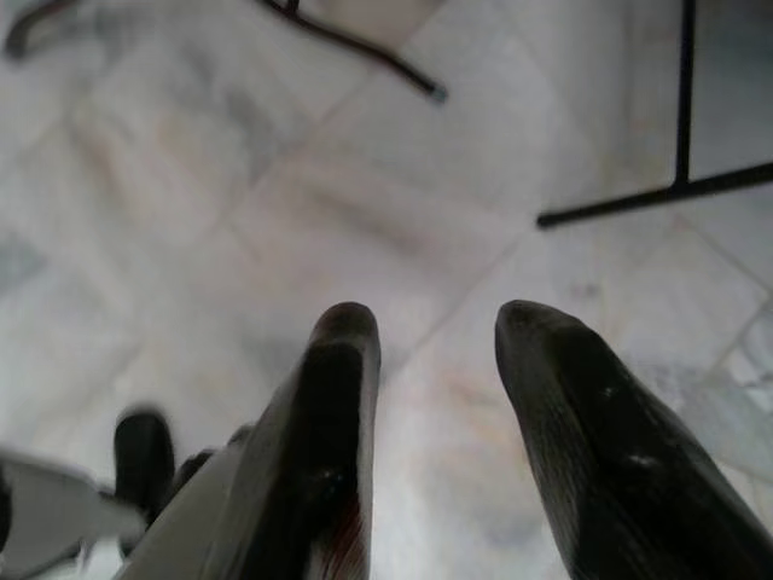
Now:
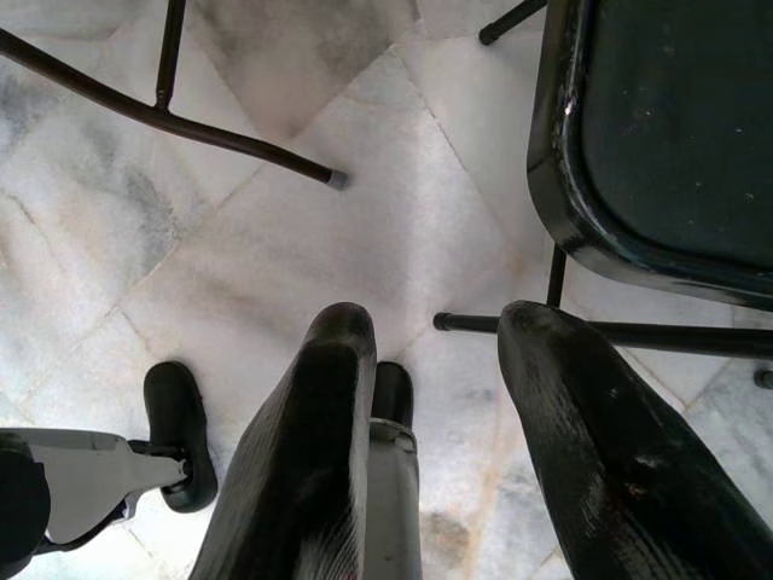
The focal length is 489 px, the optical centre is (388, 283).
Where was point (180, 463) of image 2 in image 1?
hidden
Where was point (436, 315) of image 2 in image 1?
[538, 216]
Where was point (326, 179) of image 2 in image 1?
[430, 91]
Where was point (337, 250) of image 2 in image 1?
[439, 160]
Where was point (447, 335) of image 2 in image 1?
[550, 233]
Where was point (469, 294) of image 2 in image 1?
[564, 198]
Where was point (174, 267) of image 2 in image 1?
[279, 180]
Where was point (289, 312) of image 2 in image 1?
[396, 219]
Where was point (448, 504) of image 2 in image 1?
hidden
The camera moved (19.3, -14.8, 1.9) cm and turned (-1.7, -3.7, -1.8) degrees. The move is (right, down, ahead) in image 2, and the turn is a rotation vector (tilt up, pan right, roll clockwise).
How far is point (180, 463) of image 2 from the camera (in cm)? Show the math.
Same point in image 1: hidden, so can't triangulate
Depth ≈ 57.7 cm
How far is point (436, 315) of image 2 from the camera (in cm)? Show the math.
Same point in image 1: (538, 216)
Lens distortion: small
Without the rotation = (538, 216) rotated by (1.7, 3.7, 1.8) degrees = (576, 205)
Shift in x = 576 − 436 = 140 px
Pixels from centre = 576 − 388 = 188 px
Depth = (focal length × move right − pixels from centre × move ahead) / shift = (489 × 19.3 − 188 × 1.9) / 140 = (9437.7 − 357.2) / 140 = 9080.5 / 140 = 64.9 cm
